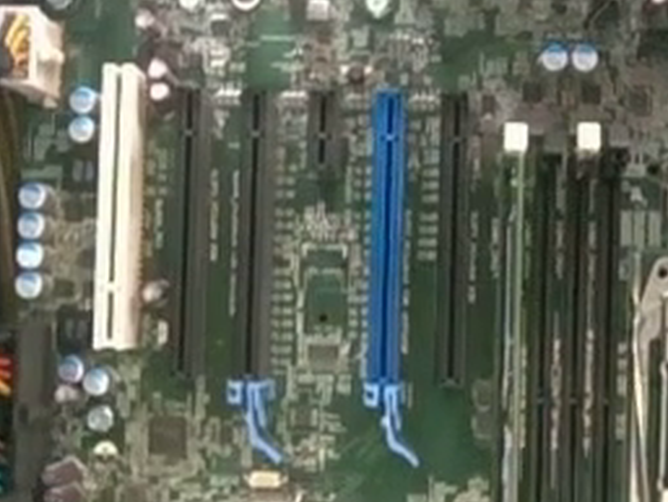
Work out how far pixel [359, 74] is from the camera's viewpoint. 33 cm.
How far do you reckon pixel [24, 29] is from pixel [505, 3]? 14 cm.
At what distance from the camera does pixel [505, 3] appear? 32 cm.
